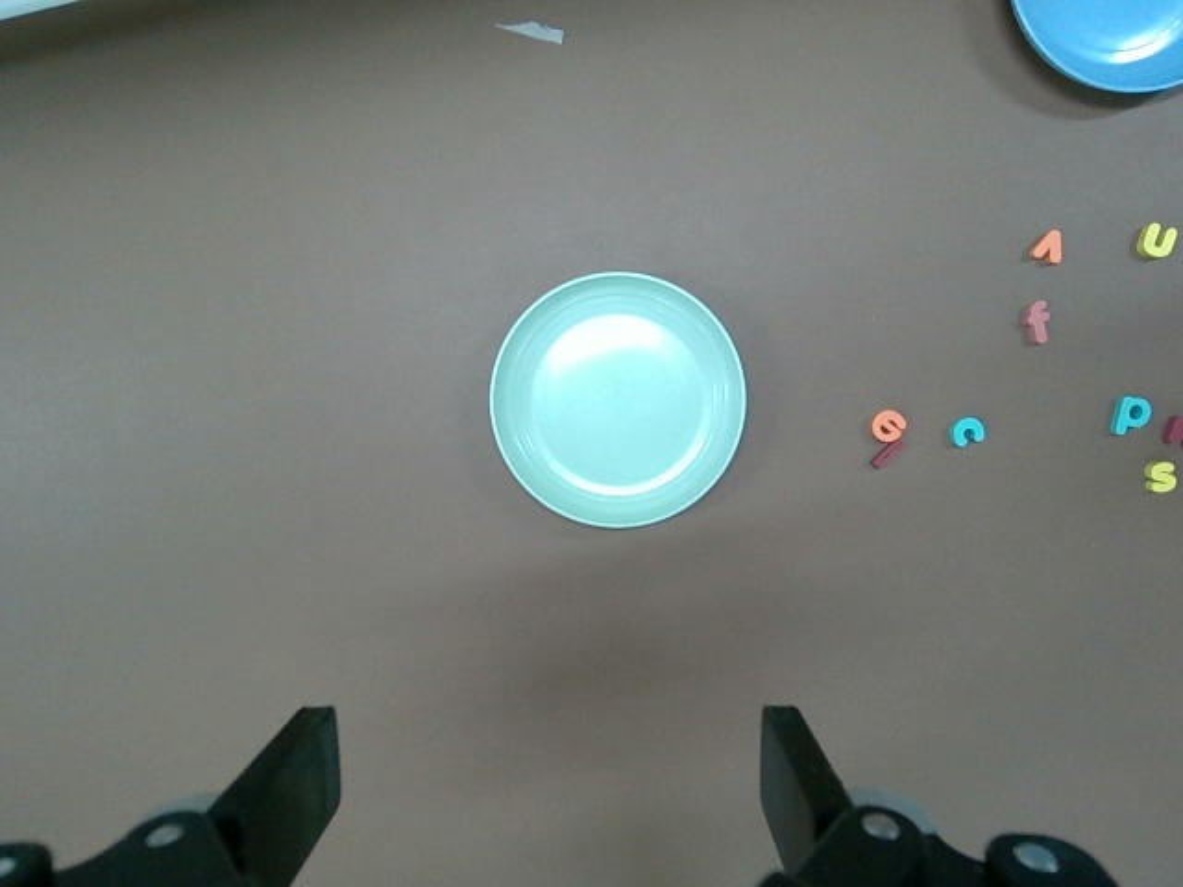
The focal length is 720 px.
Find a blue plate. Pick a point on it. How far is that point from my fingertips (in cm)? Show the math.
Where the fingertips would meet: at (552, 722), depth ≈ 16.4 cm
Blue plate: at (618, 396), depth ≈ 57.5 cm
Ahead = object depth - fingertip depth = 57.5 - 16.4 = 41.1 cm
Right of the fingertips ≈ 2.7 cm
Down from the fingertips ≈ -10.6 cm
Straight-line distance = √(ahead² + right² + down²) = √(41.1² + 2.7² + (-10.6)²) = 42.5 cm
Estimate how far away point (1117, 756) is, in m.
0.60
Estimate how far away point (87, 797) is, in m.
0.62
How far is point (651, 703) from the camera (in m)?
0.60
